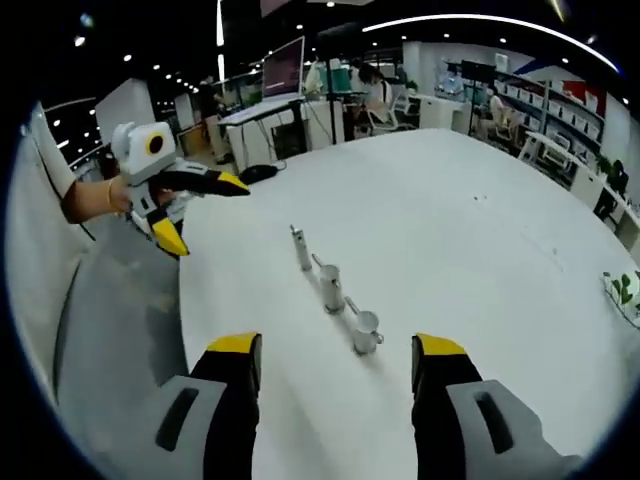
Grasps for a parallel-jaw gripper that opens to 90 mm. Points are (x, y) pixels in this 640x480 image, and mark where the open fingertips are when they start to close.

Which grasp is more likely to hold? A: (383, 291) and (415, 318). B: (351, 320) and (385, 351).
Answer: B

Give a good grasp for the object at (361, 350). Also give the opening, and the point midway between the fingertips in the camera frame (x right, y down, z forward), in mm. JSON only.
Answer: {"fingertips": [[337, 354], [392, 319]], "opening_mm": 61, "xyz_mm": [32, 83, 176]}

